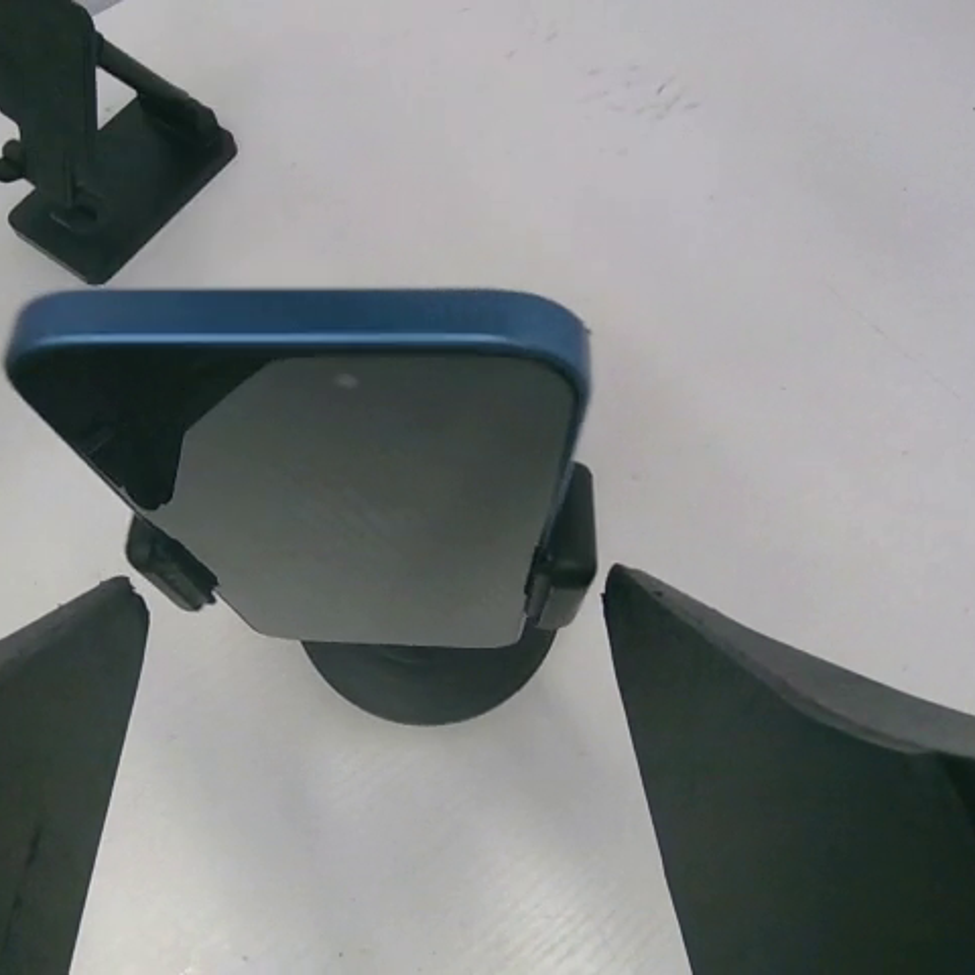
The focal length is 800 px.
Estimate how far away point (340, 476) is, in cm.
11.7
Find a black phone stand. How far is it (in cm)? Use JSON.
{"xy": [116, 181], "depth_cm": 41.8}
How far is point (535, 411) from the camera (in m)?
0.10
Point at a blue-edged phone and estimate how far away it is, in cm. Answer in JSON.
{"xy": [354, 451], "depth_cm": 11.0}
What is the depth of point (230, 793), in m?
0.31
